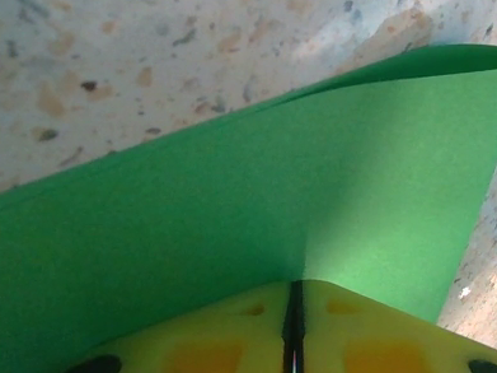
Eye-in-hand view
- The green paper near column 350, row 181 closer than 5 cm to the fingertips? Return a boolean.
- True
